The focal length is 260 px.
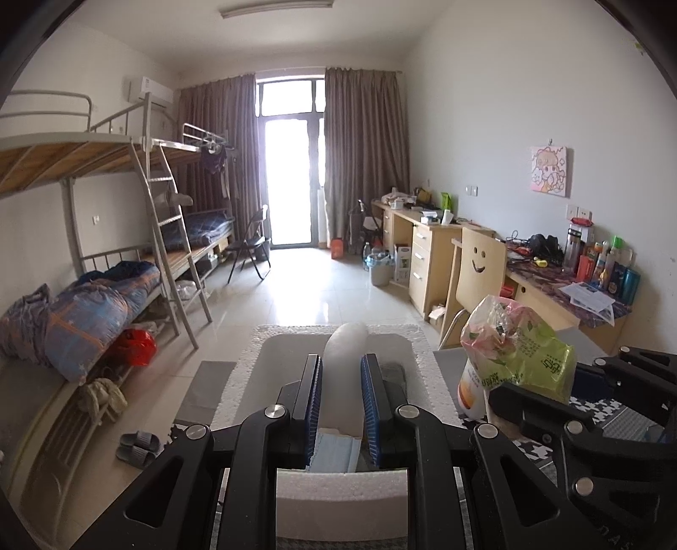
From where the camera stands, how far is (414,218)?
2.028 meters

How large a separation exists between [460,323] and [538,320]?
4.834 feet

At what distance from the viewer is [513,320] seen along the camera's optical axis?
111 mm

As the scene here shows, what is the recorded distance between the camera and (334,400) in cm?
11.8

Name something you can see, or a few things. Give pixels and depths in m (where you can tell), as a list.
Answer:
- white foam box [339,499]: 0.106 m
- blue face mask [334,453]
- white soft roll [344,364]: 0.128 m

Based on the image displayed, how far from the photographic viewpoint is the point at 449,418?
0.153 metres

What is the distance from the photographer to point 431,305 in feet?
6.257

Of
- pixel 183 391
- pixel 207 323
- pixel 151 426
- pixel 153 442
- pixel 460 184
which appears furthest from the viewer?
pixel 460 184

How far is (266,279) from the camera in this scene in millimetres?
2750

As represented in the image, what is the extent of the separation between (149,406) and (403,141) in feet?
13.065

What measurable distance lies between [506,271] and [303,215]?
3.144 m

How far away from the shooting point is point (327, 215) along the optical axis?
347.1 cm

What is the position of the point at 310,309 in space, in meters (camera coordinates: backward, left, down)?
(-2.163, 0.252, 0.126)

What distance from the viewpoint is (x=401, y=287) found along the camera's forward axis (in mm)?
2538

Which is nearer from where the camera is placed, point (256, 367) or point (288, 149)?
point (256, 367)

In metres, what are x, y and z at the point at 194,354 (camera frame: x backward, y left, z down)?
(-1.546, 0.993, 0.408)

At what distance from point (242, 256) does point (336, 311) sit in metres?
1.749

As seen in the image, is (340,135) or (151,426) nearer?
(151,426)
